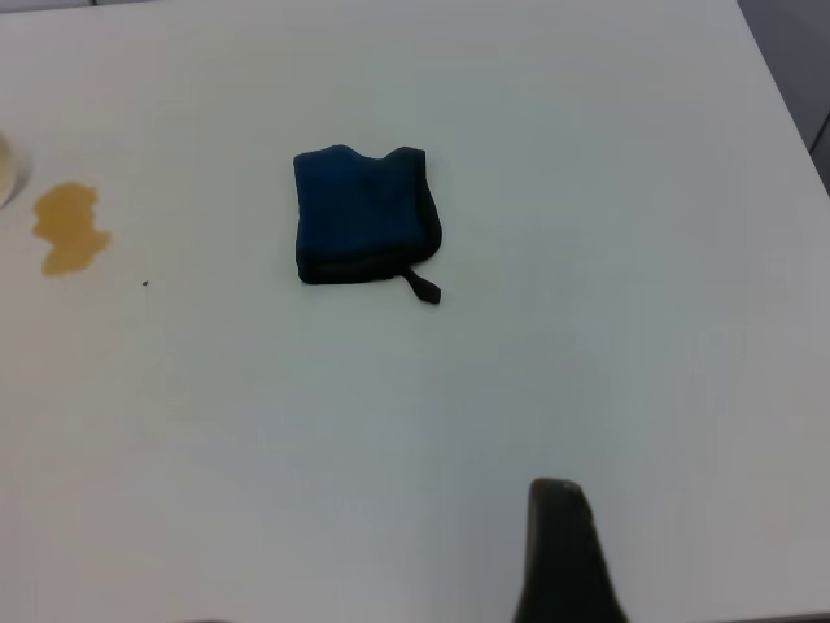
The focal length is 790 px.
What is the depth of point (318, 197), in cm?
60.7
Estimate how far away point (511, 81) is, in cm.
69.6
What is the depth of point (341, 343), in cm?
55.5
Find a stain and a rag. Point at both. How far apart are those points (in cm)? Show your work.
Stain: pixel (71, 229), depth ≈ 62.0 cm
Rag: pixel (362, 216), depth ≈ 59.7 cm
Difference in the image plane ≈ 22.7 cm
Depth difference = 62.0 − 59.7 = 2.3 cm
Distance = √(difference in the image plane² + depth difference²) = √(22.7² + 2.3²) = 22.8 cm
